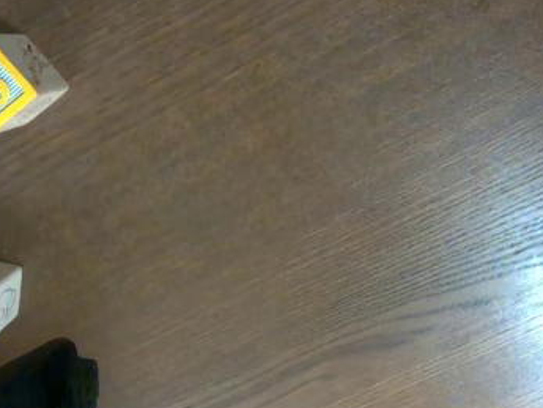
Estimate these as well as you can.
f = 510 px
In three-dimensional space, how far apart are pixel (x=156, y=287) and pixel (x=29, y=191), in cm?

around 7.8 cm

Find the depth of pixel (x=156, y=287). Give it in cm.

around 27.9 cm

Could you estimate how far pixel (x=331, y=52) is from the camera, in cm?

around 23.4 cm

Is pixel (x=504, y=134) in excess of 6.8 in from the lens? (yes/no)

yes

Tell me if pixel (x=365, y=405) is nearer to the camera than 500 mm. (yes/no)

yes

